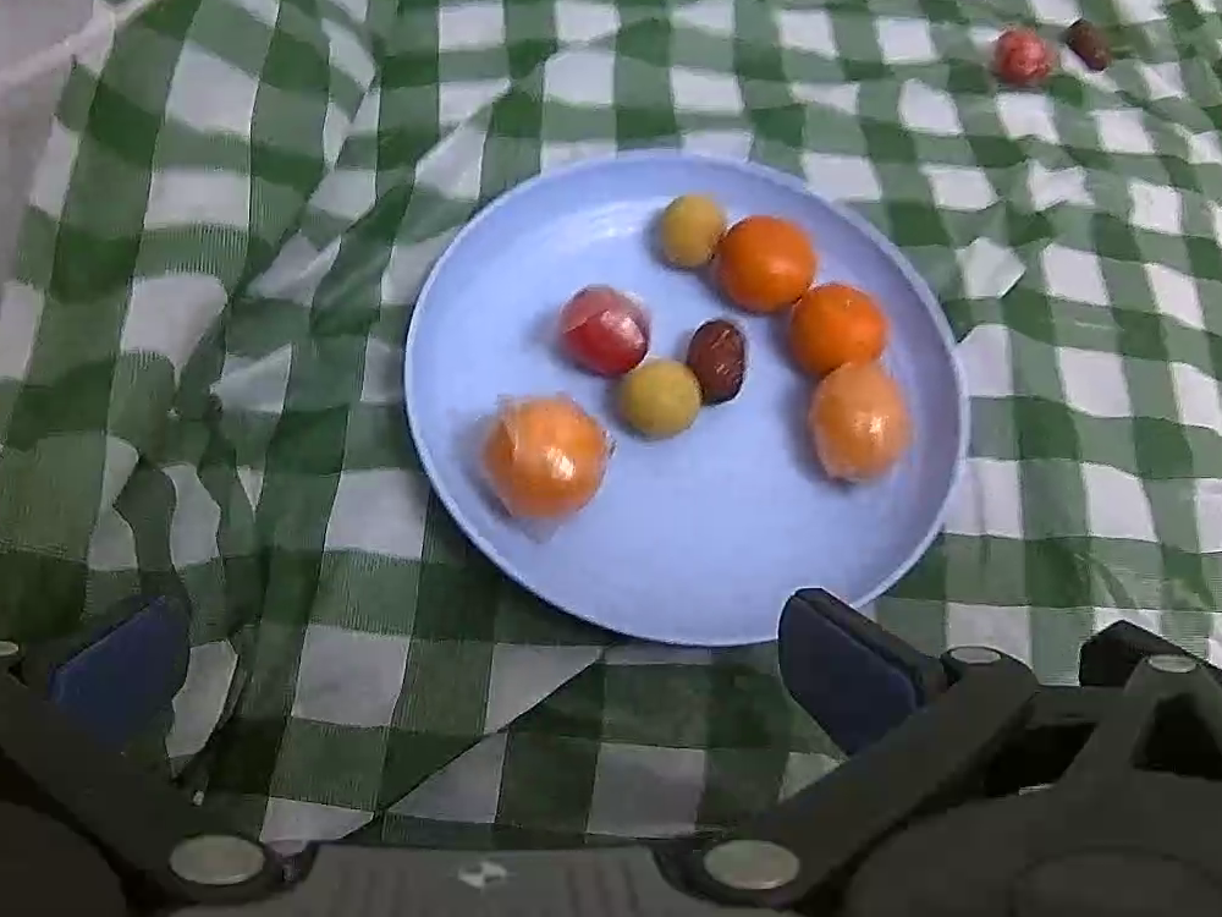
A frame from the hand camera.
the red fruit near [601, 328] grip opening: 3 centimetres
lens-to-light blue plate distance: 29 centimetres
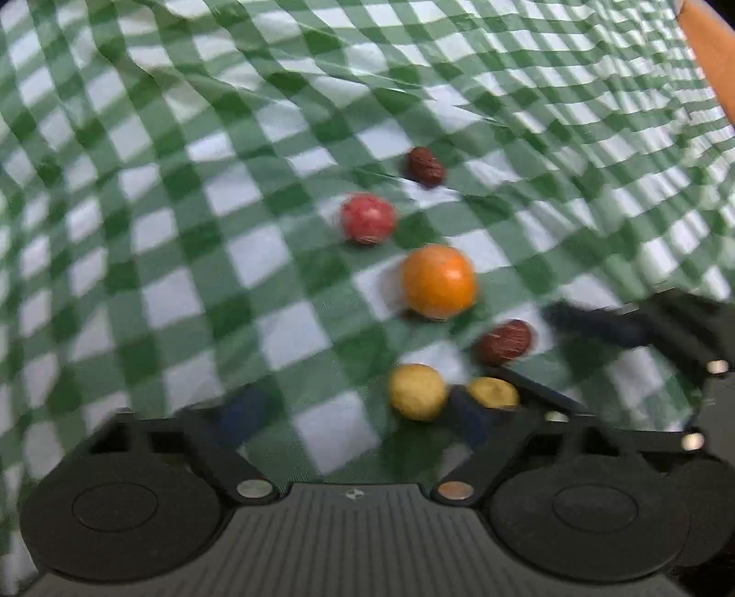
lens-to-small yellow fruit near [417, 388] distance: 14 centimetres
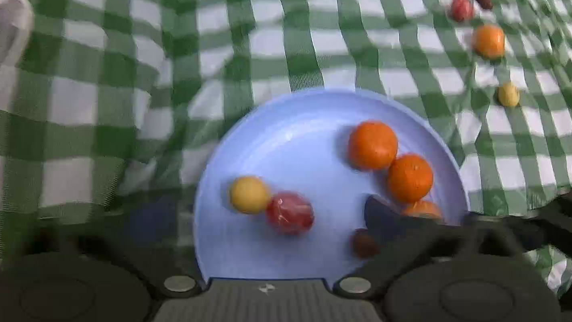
lens-to-blue plate distance: 23 centimetres
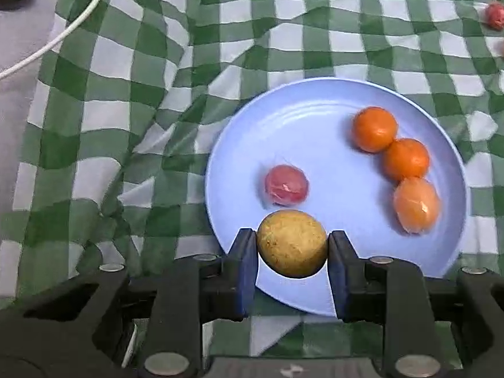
lens-to-blue plate distance: 36 centimetres
